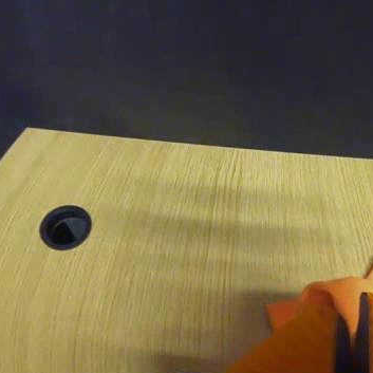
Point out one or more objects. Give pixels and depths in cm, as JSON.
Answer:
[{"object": "pale wood-grain bench", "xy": [152, 271], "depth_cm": 27.8}]

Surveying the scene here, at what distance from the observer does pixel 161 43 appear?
28.3 centimetres

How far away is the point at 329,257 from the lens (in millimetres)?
262

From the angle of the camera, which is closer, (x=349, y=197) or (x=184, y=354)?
(x=184, y=354)

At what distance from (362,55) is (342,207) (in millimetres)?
165

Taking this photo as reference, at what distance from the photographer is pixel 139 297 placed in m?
0.261

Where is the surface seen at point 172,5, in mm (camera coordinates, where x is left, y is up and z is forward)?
(28, 164, 250)

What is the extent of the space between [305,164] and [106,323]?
0.885 ft

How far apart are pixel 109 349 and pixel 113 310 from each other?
37mm

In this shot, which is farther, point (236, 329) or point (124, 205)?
point (124, 205)

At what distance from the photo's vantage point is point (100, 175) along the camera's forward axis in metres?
0.365

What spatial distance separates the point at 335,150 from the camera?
33.9 centimetres

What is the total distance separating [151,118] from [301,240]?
0.211 m

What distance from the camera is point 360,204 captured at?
29.7 cm

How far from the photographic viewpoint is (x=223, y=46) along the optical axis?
0.269 metres

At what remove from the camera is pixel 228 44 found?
0.267m

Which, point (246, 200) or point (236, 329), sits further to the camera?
point (246, 200)

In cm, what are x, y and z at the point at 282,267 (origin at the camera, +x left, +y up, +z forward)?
(-7.4, -7.6, 26.3)
